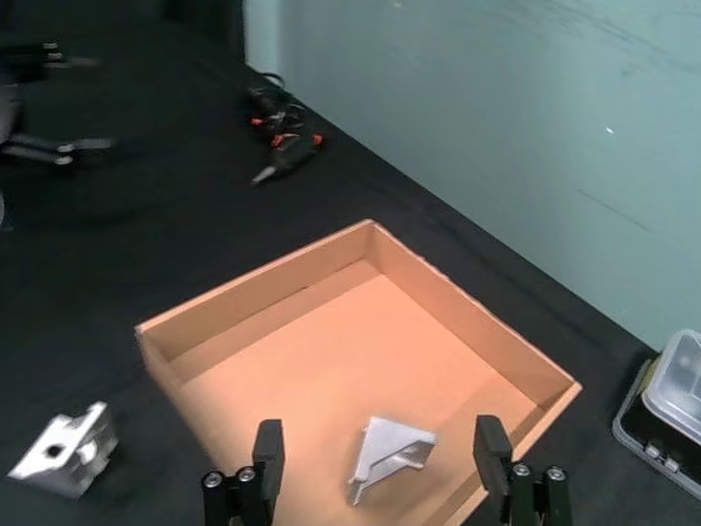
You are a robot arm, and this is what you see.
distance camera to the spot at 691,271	23.9 inches
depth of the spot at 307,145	20.3 inches
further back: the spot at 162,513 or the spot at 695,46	the spot at 695,46
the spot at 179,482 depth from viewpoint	10.3 inches
